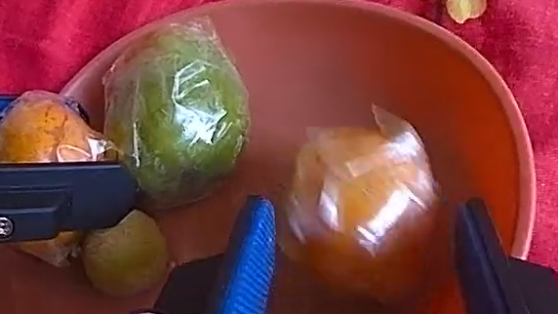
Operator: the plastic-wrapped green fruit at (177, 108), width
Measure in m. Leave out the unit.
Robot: 0.040
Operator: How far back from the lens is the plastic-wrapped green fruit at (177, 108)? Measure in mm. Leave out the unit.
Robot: 154
